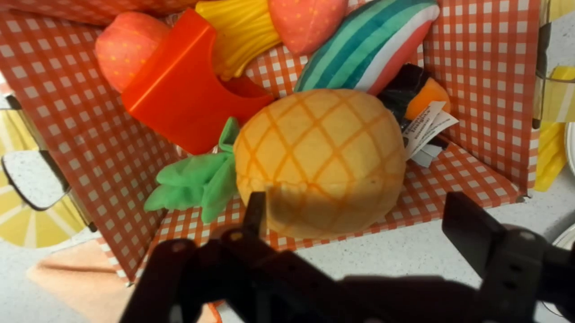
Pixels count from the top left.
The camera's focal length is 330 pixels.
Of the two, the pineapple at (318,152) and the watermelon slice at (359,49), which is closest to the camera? The pineapple.
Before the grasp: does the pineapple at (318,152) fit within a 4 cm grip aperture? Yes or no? No.
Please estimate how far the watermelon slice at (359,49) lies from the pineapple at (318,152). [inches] ~3.0 in.
